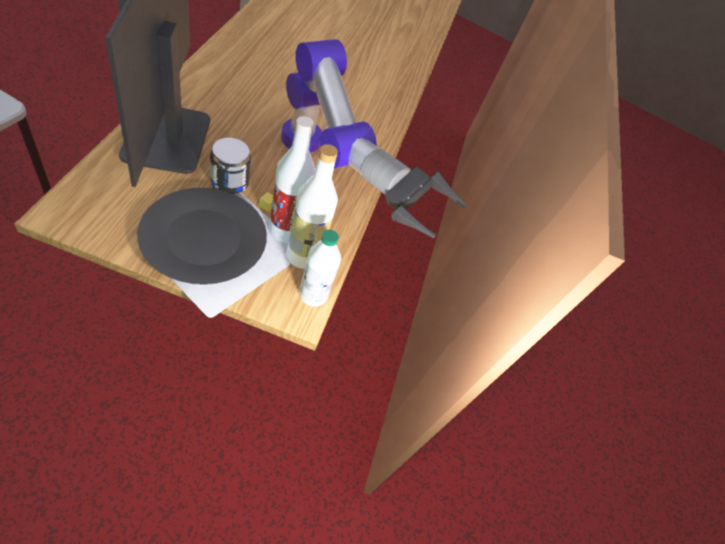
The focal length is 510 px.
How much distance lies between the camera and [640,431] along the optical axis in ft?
6.410

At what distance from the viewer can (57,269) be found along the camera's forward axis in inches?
69.62

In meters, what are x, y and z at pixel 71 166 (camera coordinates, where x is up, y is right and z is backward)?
(0.424, -1.171, -2.038)

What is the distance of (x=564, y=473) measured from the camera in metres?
1.778

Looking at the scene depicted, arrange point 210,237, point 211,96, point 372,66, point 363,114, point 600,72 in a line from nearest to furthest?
point 600,72 < point 210,237 < point 211,96 < point 363,114 < point 372,66

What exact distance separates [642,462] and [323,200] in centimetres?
168.1

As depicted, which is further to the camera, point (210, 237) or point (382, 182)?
point (210, 237)

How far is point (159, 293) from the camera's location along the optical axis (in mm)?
1808

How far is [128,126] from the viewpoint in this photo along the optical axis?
89.3 cm

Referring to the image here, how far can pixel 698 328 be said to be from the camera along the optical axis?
235.2cm

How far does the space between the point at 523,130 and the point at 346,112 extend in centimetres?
58.2

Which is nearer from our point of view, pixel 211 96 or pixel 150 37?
pixel 150 37

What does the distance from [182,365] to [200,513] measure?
464 mm

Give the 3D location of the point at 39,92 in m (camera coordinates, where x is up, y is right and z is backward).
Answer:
(0.785, -1.418, -2.225)

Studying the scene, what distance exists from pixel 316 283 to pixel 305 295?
0.057 m

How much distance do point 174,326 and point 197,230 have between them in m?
0.787

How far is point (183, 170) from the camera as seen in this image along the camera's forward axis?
1.156 metres

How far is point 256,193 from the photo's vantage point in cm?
118.2

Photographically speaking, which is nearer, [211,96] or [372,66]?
[211,96]

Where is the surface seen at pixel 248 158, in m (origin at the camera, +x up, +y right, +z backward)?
(0.249, -0.249, -1.112)

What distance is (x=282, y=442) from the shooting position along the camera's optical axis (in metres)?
1.611

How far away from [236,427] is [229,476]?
0.148 metres

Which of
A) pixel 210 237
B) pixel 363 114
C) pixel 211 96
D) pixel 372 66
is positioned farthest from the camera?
pixel 372 66
